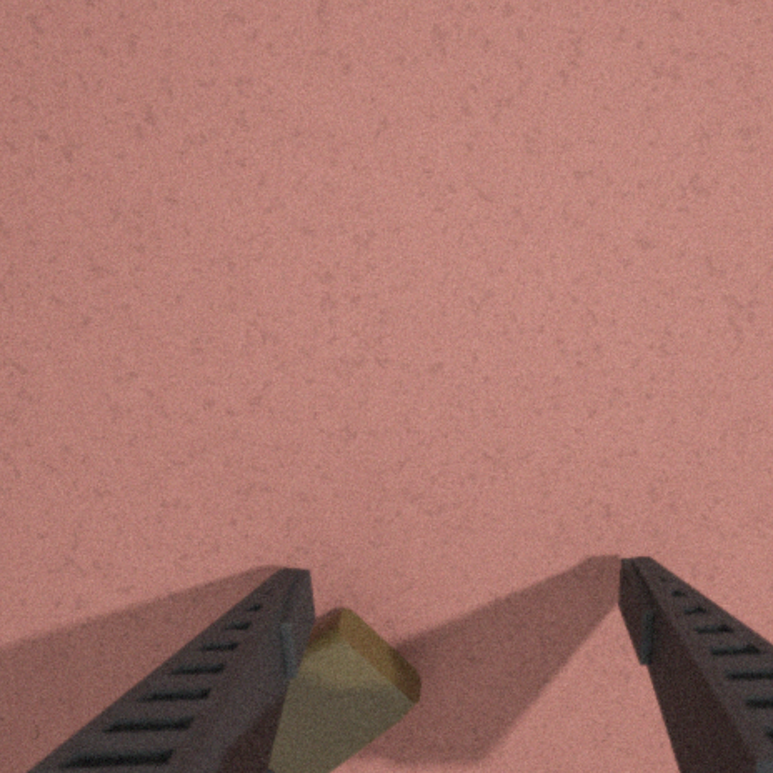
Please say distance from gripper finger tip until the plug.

Approximately 3.9 cm.

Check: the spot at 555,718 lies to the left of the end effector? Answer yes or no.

No.

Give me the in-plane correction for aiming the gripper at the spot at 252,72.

Left 3.9 cm and up 10.4 cm.

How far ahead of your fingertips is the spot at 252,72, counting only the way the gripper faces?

Approximately 1.0 cm.

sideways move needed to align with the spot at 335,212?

Left 2.5 cm.

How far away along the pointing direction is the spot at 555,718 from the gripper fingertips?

Approximately 0.6 cm.

